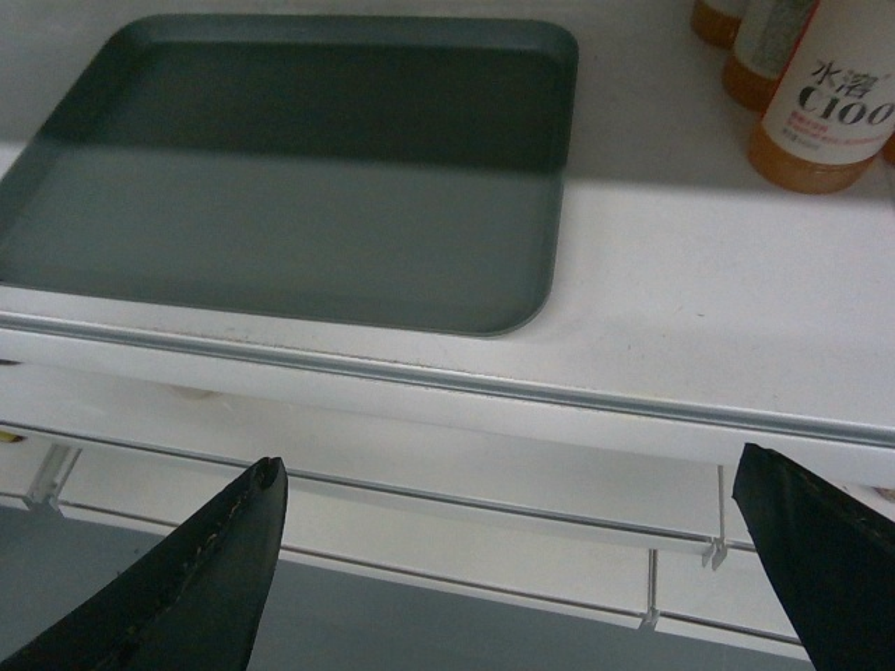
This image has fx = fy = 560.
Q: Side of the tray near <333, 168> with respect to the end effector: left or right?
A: left
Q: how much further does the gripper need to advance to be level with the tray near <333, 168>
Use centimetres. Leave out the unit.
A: 27.7
